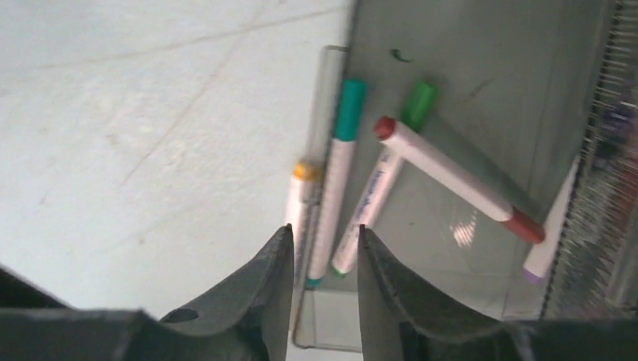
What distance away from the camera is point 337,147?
0.703 feet

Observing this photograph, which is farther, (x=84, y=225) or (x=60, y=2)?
(x=84, y=225)

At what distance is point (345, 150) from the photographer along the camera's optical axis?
21.5 cm

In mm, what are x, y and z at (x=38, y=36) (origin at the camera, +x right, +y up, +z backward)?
(-139, 71, -205)

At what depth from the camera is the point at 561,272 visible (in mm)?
186

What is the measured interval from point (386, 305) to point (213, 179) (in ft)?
0.569

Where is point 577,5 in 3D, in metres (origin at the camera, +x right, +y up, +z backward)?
(0.130, 0.088, -0.201)

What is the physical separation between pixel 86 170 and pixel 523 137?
245mm

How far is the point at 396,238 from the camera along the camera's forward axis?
9.83 inches

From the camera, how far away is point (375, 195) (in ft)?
0.722

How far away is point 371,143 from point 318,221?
5.4cm

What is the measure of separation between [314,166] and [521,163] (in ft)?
0.389

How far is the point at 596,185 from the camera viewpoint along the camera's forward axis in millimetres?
163

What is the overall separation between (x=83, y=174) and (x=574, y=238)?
25.3cm

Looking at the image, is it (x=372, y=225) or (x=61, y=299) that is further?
(x=61, y=299)

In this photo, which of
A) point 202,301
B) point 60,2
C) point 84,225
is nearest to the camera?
point 202,301

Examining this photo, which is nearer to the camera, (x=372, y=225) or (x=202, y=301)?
(x=202, y=301)

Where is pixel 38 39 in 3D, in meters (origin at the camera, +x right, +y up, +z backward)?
(-0.139, 0.070, -0.205)

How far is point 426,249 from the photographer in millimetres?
253

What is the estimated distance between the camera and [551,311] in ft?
0.634

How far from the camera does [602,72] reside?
15.8 centimetres

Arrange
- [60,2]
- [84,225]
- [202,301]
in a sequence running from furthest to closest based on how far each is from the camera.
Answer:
[84,225], [60,2], [202,301]

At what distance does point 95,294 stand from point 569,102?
0.305 metres
